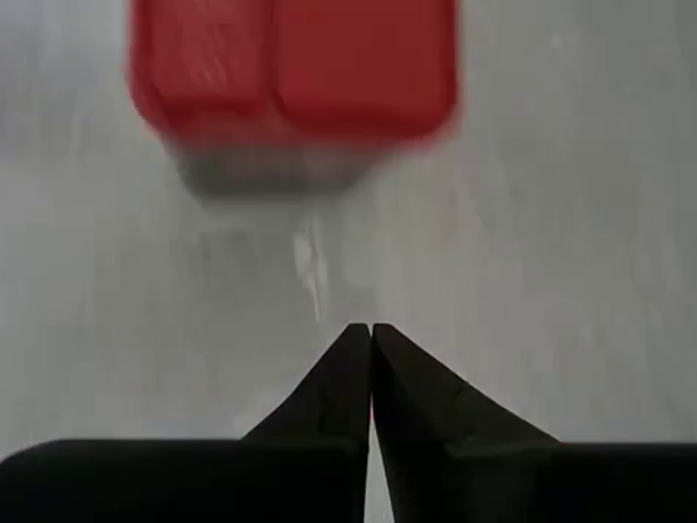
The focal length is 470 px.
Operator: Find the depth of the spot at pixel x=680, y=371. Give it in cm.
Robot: 21.6 cm
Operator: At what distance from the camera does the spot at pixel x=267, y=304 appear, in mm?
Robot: 171 mm
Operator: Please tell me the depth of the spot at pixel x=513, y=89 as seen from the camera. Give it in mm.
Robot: 195 mm
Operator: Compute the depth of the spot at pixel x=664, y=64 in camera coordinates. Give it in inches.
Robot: 8.4 in
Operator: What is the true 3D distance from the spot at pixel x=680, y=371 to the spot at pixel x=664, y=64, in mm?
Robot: 137 mm
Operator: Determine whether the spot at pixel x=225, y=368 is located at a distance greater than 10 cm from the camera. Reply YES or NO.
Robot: YES
